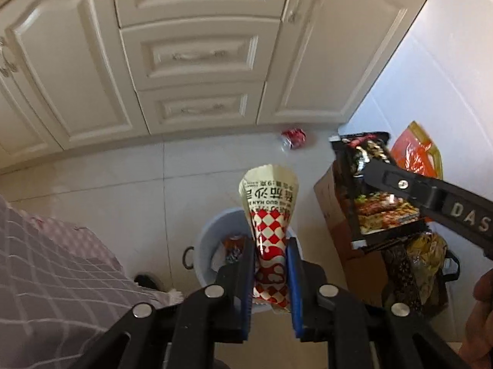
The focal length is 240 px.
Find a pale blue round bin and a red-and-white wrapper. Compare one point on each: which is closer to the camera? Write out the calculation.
Pale blue round bin: pixel (231, 222), depth ≈ 59.0 cm
Red-and-white wrapper: pixel (269, 187), depth ≈ 12.0 cm
Depths: 12.0 < 59.0
Closer: red-and-white wrapper
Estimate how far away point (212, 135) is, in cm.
91.1
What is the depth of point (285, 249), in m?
0.113
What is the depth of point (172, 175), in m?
0.824
